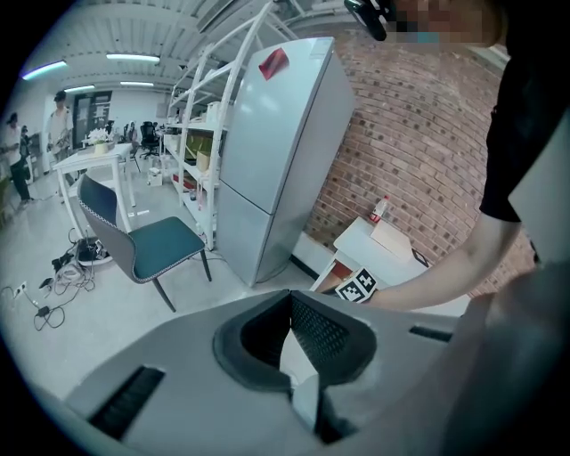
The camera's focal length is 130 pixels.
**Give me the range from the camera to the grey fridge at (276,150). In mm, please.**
540 mm

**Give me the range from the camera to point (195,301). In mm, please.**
751 mm

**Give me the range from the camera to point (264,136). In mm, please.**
557 mm

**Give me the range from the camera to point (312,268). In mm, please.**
1300 mm

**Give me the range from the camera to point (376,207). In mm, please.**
821 mm

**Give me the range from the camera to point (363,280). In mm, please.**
296 mm

